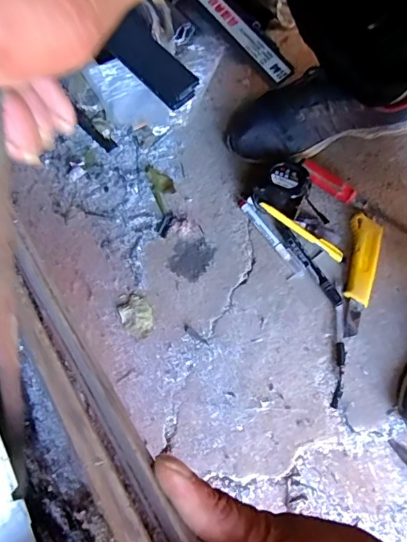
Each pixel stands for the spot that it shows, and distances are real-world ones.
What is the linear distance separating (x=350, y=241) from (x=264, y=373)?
0.212 metres

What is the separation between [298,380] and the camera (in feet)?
1.914

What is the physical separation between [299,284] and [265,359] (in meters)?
0.109

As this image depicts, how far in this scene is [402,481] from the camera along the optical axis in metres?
0.544

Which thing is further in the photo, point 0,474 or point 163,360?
point 163,360

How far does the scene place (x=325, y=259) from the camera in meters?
0.641

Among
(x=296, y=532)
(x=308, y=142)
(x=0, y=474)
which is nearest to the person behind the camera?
(x=296, y=532)

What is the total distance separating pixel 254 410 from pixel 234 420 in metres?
0.027

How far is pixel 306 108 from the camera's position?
640 mm

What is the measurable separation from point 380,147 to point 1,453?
2.110 ft

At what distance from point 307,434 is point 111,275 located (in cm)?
31.7

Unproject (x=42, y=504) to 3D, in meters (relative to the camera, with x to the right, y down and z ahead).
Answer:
(-0.118, 0.171, 0.345)

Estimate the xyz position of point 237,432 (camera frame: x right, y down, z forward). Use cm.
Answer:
(4.0, 19.1, 56.1)

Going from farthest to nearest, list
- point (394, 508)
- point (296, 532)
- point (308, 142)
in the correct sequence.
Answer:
point (308, 142)
point (394, 508)
point (296, 532)

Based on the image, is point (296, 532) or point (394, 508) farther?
point (394, 508)

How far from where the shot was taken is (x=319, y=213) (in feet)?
2.166

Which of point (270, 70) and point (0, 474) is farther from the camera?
point (270, 70)

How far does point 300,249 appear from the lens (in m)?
0.637

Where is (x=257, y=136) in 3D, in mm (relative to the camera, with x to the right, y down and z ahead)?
(74, -183, 665)

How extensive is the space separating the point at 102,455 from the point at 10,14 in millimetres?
172

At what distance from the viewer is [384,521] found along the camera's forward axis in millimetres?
529

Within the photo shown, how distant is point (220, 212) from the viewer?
0.670m

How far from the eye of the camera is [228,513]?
0.689 ft
